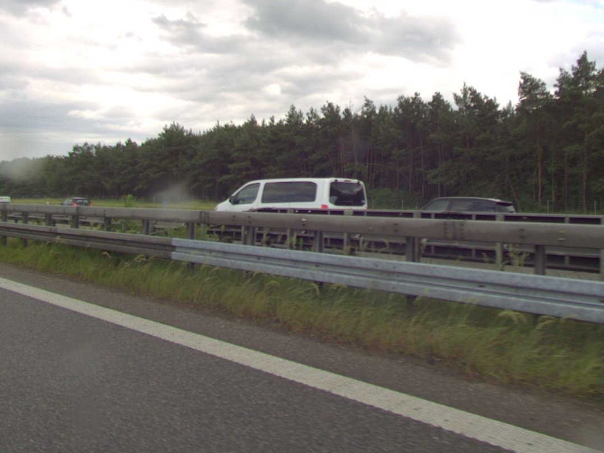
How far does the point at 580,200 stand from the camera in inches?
1955

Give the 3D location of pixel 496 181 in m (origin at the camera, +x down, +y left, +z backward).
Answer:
(-4.05, -17.74, -50.45)

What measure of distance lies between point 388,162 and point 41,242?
55.9 metres

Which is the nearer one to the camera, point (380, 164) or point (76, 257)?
point (76, 257)

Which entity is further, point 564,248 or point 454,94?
point 454,94

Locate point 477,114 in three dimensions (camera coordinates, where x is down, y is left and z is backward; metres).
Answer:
(-10.27, -16.71, -51.99)

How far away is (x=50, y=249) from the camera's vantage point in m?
11.3

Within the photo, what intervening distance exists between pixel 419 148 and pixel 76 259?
49251mm

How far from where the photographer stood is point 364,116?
64.4 metres

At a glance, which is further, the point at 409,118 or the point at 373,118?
the point at 373,118

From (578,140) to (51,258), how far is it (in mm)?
49109

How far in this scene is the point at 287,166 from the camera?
6695 centimetres

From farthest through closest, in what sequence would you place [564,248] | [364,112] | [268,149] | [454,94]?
[268,149]
[364,112]
[454,94]
[564,248]

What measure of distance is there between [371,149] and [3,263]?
55228mm

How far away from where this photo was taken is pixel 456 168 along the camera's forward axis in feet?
170

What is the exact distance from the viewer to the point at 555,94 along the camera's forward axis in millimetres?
50352

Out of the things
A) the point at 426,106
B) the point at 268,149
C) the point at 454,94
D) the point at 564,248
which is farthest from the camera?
the point at 268,149

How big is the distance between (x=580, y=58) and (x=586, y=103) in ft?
16.2

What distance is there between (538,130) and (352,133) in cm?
2025

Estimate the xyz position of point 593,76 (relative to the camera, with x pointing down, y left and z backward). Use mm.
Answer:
(-11939, -23958, -44454)

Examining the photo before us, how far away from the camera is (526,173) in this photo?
55.8 meters

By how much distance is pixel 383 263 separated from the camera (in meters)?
9.63

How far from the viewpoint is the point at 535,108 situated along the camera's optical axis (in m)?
46.1
